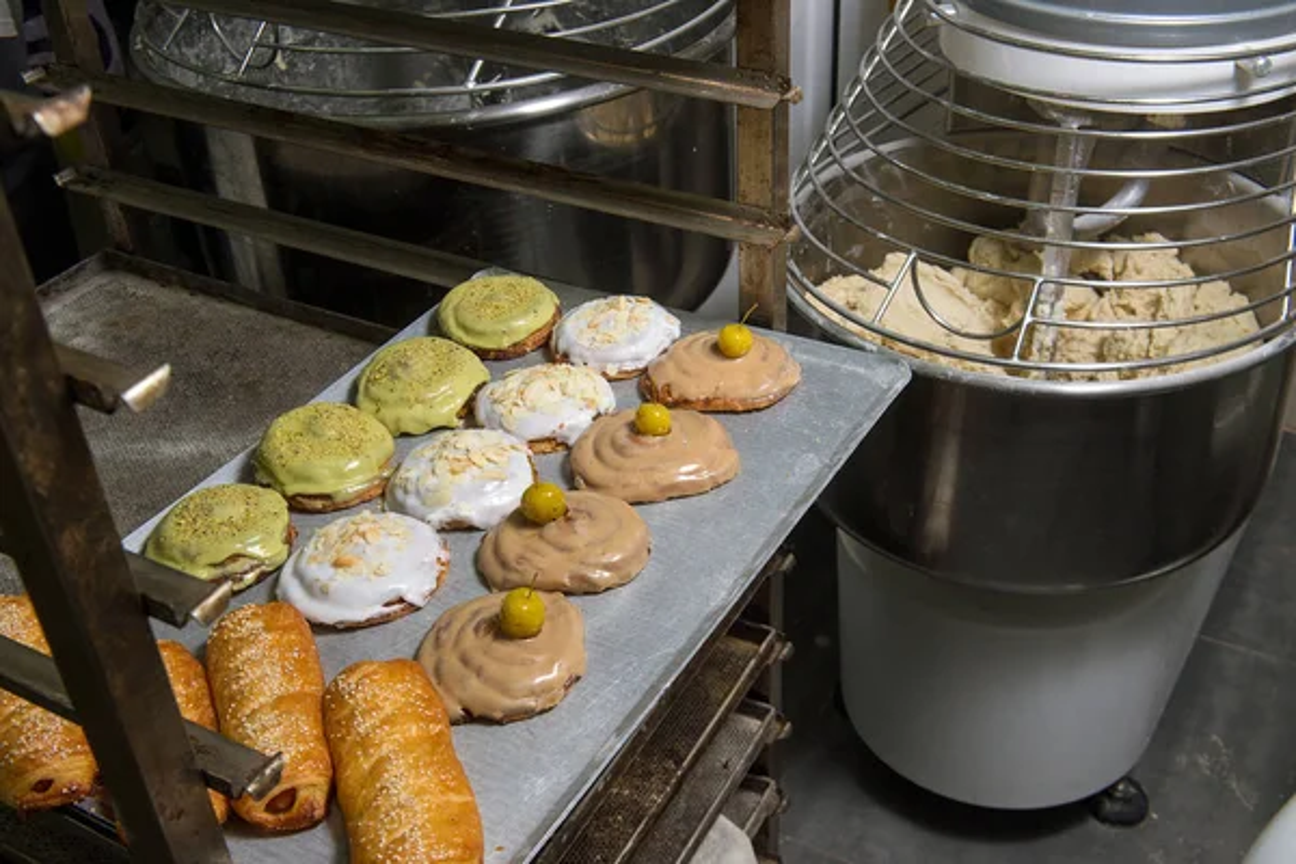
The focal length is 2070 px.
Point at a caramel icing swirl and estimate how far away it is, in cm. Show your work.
Location: (569, 547)
Endpoints: (478, 562), (649, 536)
Size in the image = √((649 − 478)² + (562 − 536)²) = 173 px
True size ≈ 10.0 cm
Distance from the camera = focal length × true size / size in the image = 2070 × 10.0 / 173 = 119.7 cm
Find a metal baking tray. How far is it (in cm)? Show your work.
Location: (612, 618)
Endpoints: (236, 858), (903, 372)
Size in the image = √((903 − 236)² + (858 − 372)²) = 825 px
True size ≈ 47.3 cm
Distance from the camera = focal length × true size / size in the image = 2070 × 47.3 / 825 = 118.7 cm
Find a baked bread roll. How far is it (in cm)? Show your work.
Location: (273, 709)
Endpoints: (251, 605), (299, 828)
Size in the image = √((299 − 251)² + (828 − 605)²) = 228 px
True size ≈ 12.3 cm
Distance from the camera = focal length × true size / size in the image = 2070 × 12.3 / 228 = 111.7 cm
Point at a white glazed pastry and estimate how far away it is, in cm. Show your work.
Location: (366, 571)
Endpoints: (279, 590), (448, 549)
Size in the image = √((448 − 279)² + (590 − 549)²) = 174 px
True size ≈ 10.0 cm
Distance from the camera = focal length × true size / size in the image = 2070 × 10.0 / 174 = 119.0 cm
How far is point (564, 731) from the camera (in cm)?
111.6
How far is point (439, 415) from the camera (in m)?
1.330
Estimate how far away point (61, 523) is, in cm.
86.8
